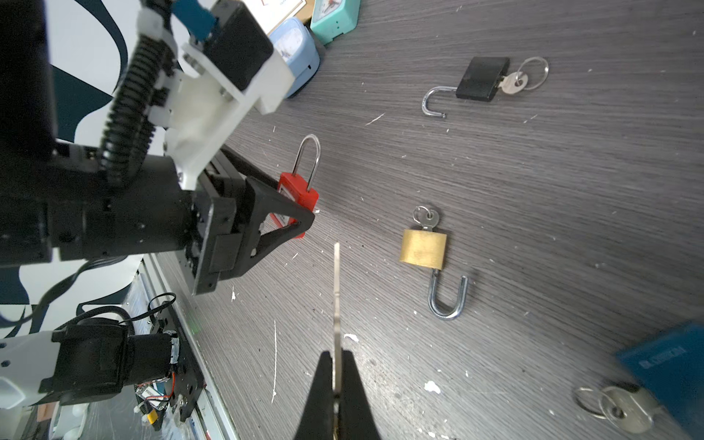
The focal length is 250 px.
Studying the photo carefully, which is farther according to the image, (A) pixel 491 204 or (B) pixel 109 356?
(B) pixel 109 356

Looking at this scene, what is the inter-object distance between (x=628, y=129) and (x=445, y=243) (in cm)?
12.5

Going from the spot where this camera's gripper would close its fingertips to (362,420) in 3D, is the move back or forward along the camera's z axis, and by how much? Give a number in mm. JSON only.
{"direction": "back", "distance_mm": 32}

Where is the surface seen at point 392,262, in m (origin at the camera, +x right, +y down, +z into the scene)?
(0.051, 0.034, 0.224)

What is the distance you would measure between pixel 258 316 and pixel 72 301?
544 mm

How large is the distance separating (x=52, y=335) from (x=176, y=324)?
15.1 centimetres

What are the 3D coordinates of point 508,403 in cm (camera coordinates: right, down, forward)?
(11.0, 10.8, 15.6)

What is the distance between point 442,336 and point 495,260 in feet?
0.216

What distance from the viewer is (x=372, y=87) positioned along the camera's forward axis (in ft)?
0.946

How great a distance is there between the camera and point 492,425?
6.23 inches

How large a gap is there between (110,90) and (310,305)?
56.2cm

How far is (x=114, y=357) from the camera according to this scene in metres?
0.321

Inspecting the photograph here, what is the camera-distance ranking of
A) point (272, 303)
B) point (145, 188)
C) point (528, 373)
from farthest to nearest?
1. point (272, 303)
2. point (528, 373)
3. point (145, 188)

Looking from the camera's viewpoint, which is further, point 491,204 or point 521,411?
point 491,204

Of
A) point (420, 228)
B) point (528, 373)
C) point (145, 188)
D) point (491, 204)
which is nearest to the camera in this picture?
point (145, 188)

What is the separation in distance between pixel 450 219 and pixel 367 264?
8.4 centimetres

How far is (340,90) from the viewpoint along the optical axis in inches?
12.61

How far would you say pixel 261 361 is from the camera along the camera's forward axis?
0.962ft

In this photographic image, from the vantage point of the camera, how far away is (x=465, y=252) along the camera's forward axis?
191 millimetres

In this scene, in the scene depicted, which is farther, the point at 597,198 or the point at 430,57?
the point at 430,57

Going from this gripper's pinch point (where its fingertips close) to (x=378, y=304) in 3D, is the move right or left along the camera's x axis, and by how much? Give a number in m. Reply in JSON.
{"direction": "right", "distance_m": 0.039}

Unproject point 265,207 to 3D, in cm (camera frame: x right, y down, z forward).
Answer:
(-4.6, -0.9, 16.0)

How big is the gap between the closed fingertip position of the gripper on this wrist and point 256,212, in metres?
0.097

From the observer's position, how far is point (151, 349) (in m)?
0.364

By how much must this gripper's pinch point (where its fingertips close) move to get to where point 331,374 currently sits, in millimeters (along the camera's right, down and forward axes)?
(-1, -5, -16)

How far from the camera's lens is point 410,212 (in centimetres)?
22.5

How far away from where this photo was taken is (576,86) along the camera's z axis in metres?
0.174
